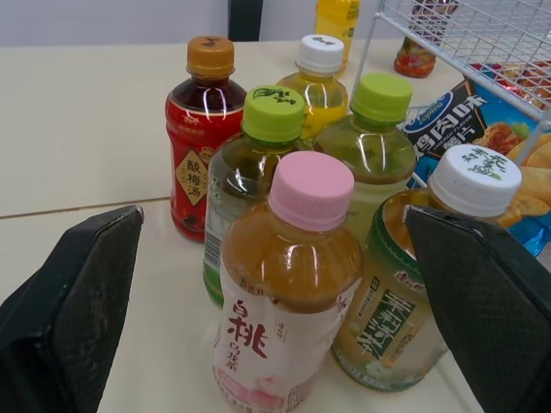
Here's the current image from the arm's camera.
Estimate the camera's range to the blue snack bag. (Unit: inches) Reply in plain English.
The blue snack bag sits about 12.8 inches away.

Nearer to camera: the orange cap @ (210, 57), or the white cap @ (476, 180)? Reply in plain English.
The white cap, by the look of it.

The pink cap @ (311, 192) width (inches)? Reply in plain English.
1.1 inches or so.

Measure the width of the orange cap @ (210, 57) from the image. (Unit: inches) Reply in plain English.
It measures about 1.1 inches.

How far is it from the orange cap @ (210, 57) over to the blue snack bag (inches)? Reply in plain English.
I get 8.5 inches.

